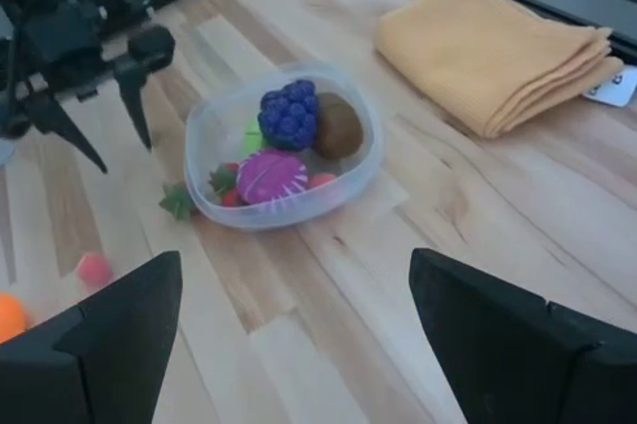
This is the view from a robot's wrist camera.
Q1. teleop here, will the pink fruit at pixel 271,179 fit between the pads at 4 cm open?
A1. no

Q2. The pink fruit at pixel 271,179 or the orange cloth at pixel 493,60: which one is nearer the camera?
A2. the pink fruit

